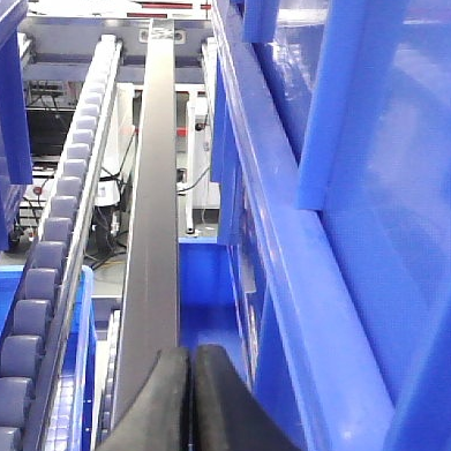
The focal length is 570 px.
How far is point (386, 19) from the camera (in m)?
0.15
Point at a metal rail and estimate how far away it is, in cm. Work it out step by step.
Pixel: (156, 195)
Opposite edges: (130, 223), (177, 227)
Size in the image = sqrt((177 - 130)^2 + (227 - 223)^2) = 47 px
Actual size ≈ 3.9 cm
Depth = focal length * actual size / size in the image = 570 * 3.9 / 47 = 47.3 cm
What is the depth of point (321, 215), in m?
0.21
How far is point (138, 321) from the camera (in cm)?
36.5
